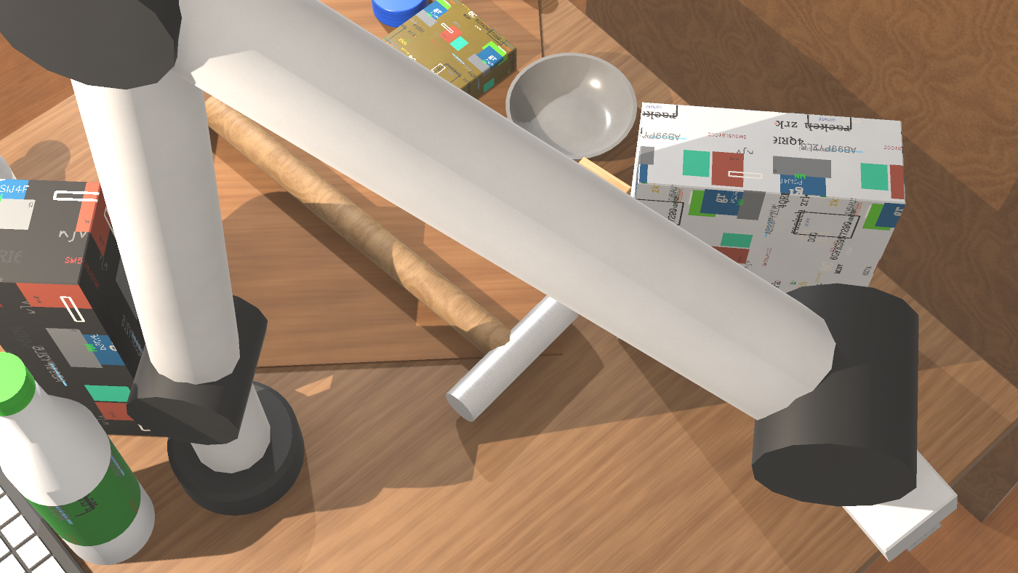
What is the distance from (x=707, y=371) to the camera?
0.559 m

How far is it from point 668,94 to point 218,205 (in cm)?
52.4

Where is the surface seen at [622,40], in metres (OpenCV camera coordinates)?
(0.132, -0.285, 1.597)

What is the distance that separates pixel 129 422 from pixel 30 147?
0.274 m

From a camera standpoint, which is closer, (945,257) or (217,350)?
(217,350)

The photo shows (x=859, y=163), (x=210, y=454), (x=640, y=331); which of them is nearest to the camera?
(x=640, y=331)

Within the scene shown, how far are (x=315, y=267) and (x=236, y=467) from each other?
0.181 m

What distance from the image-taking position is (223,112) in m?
1.065

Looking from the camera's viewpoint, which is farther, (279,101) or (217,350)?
(217,350)

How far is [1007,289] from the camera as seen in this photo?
51.47 inches

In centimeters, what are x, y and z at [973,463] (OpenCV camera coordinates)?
(32.1, 12.2, 95.4)

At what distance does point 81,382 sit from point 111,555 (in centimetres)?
11.8

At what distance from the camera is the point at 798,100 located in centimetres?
139.2

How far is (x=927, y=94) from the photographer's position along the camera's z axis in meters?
1.227

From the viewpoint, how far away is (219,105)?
3.506 feet

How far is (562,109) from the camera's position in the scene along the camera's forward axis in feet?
3.577

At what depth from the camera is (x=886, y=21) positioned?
121.1 cm
